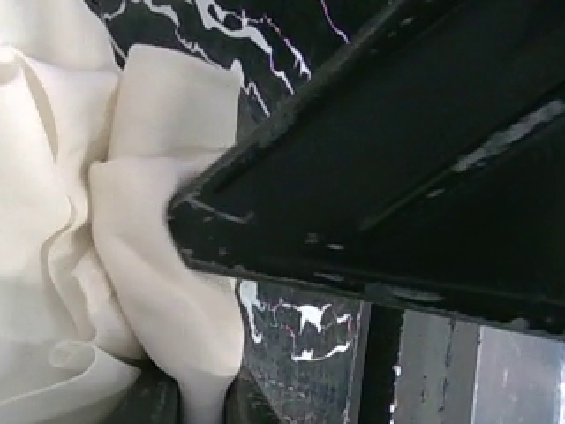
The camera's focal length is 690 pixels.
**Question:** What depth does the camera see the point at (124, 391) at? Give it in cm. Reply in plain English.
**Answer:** Approximately 11.7 centimeters.

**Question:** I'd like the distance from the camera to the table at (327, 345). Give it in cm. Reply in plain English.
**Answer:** Depth: 22.8 centimeters.

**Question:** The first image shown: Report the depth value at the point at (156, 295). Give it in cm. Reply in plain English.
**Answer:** 12.2 centimeters.

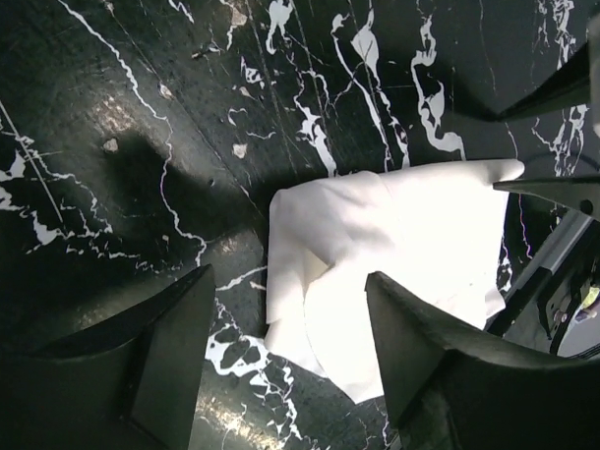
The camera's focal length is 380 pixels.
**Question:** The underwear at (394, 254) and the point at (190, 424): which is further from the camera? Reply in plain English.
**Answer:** It's the underwear at (394, 254).

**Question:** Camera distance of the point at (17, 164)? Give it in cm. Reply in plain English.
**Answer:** It's roughly 11.8 centimeters from the lens.

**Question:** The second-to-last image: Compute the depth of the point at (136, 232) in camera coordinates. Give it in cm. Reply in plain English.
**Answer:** 12.2 centimeters or so.

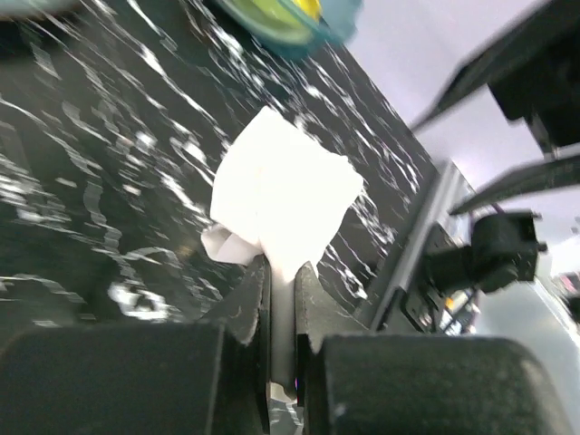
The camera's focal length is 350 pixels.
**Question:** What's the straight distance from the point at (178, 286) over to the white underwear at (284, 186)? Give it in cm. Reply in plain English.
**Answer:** It's about 20.0 centimeters.

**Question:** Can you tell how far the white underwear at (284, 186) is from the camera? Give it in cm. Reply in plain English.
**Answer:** Roughly 13.4 centimeters from the viewpoint.

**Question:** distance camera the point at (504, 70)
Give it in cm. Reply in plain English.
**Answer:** It's 21.2 centimeters away.

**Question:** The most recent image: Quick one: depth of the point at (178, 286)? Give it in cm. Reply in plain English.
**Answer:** Its depth is about 29.8 centimeters.

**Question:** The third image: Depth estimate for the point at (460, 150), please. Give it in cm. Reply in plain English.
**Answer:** Around 70.9 centimeters.

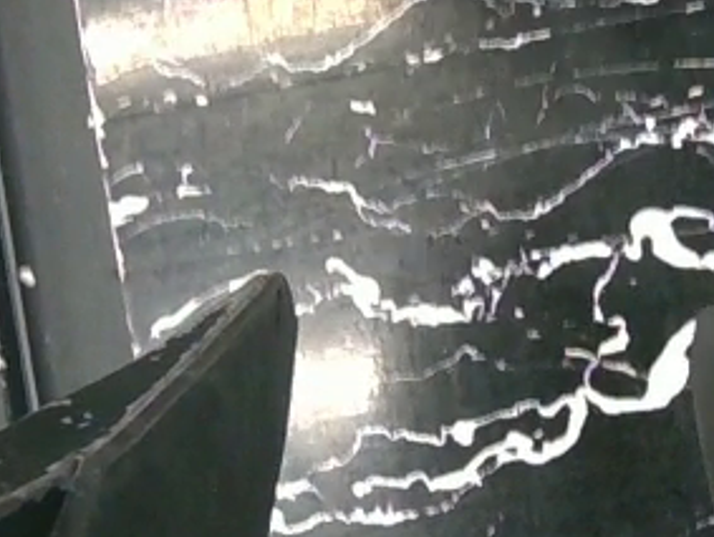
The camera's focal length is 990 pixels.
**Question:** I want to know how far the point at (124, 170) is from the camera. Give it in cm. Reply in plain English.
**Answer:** Maybe 34.5 centimeters.

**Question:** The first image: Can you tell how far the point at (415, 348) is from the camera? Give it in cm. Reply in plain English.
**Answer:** The point at (415, 348) sits about 30.2 centimeters away.

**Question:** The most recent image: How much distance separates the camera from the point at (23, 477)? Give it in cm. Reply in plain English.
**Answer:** About 8.7 centimeters.

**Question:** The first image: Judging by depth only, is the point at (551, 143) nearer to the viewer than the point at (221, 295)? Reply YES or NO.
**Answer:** YES

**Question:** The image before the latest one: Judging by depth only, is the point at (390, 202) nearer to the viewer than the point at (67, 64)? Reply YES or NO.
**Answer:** NO

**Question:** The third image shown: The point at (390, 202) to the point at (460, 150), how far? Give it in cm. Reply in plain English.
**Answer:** They're about 28.1 centimeters apart.

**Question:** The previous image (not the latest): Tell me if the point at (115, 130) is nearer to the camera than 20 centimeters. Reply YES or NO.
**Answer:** NO

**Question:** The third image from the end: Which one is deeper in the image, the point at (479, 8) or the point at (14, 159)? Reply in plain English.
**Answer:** the point at (479, 8)

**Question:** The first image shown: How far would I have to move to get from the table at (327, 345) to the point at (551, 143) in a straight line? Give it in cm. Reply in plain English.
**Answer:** I'd say 13.9 centimeters.

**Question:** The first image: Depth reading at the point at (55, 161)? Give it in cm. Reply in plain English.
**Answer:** That's 11.9 centimeters.

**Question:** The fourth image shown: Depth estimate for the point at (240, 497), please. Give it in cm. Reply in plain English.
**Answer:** Around 12.6 centimeters.

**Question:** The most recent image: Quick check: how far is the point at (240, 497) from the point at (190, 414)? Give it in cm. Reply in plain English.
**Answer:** I'd say 2.3 centimeters.

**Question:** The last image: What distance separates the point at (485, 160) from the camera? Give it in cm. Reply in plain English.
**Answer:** Somewhere near 33.1 centimeters.

